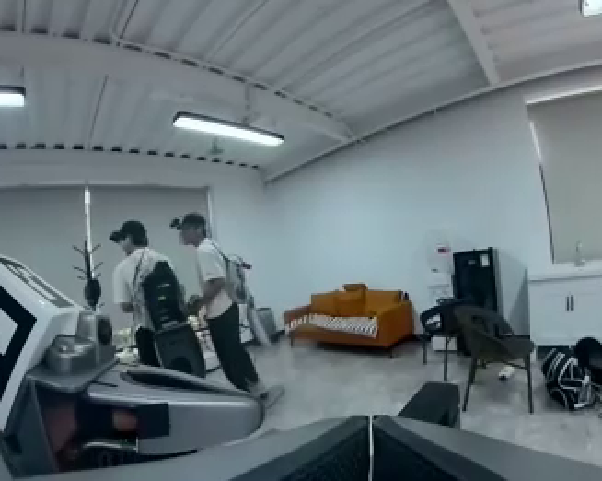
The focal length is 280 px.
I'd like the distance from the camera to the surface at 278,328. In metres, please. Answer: 4.35
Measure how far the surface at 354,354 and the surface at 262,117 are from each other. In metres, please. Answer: 2.88
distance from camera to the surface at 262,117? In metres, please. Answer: 3.18
